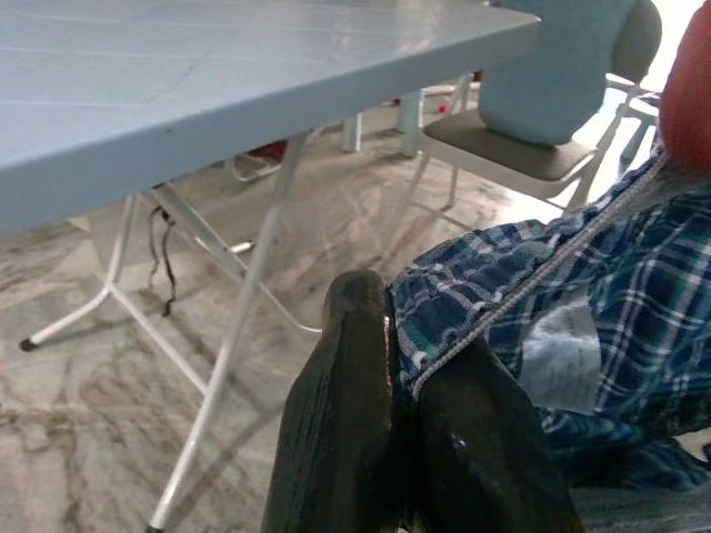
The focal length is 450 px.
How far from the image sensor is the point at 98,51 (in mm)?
389

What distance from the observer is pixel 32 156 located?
241mm

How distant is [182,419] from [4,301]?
0.570m

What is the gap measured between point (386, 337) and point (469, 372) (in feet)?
0.043

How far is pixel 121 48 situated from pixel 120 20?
0.353 ft

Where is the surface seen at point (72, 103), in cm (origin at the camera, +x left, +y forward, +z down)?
(19.2, 29.8, -10.8)

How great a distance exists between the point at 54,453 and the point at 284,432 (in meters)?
0.989

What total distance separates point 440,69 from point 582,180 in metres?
0.786

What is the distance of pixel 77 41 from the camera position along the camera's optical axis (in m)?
0.405

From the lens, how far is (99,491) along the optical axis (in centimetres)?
77.9

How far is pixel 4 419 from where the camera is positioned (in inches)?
33.69

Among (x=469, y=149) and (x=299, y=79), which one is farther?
(x=469, y=149)

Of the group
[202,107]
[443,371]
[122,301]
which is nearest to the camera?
[443,371]

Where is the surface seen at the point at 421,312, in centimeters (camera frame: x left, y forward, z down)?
(-1.0, 7.3, 0.8)

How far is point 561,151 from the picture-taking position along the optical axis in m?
1.078

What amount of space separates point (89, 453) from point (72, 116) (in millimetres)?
769

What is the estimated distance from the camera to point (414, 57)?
17.32 inches

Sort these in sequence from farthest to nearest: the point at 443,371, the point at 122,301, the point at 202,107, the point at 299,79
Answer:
the point at 122,301 > the point at 299,79 > the point at 202,107 > the point at 443,371

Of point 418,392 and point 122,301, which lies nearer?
point 418,392

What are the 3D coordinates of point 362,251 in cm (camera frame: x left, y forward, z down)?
(-0.3, 134.4, -4.2)

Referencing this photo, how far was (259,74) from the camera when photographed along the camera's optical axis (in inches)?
14.27

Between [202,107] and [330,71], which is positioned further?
[330,71]

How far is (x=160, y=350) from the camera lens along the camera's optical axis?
100.7 cm
